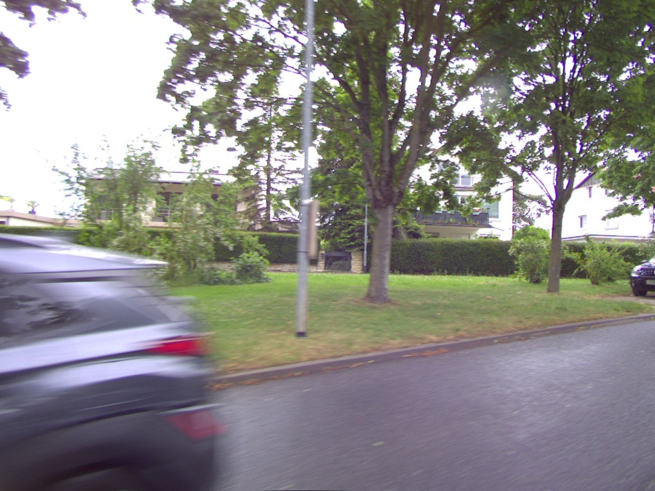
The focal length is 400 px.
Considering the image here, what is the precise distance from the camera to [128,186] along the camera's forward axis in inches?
531

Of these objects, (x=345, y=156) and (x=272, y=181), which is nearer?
(x=345, y=156)

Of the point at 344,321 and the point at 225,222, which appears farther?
the point at 225,222

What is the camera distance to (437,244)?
22.5m

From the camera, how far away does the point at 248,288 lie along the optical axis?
2061 mm

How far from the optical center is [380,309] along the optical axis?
836 centimetres

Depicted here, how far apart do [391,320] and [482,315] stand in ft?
6.47

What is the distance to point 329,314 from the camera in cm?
773

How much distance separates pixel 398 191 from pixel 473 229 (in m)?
26.4

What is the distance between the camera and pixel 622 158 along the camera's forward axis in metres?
19.8

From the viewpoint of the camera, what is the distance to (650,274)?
13.3m

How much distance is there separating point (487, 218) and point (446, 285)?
74.8 feet

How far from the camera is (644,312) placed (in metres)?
9.68

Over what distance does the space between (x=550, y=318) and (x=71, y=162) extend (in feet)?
47.0

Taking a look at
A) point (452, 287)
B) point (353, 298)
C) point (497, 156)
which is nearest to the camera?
point (353, 298)

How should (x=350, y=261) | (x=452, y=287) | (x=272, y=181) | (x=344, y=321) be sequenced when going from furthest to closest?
(x=272, y=181) > (x=350, y=261) > (x=452, y=287) > (x=344, y=321)

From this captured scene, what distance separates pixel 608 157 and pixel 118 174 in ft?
68.8

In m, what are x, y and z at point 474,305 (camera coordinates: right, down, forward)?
(3.24, 1.29, 9.08)

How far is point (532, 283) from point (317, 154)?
10.4 metres

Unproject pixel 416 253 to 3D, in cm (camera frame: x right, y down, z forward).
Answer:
(488, 43, 2239)

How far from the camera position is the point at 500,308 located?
9130mm

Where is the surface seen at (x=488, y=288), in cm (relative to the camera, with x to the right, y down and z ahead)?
(522, 133, 1332)

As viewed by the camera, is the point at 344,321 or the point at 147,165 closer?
the point at 344,321
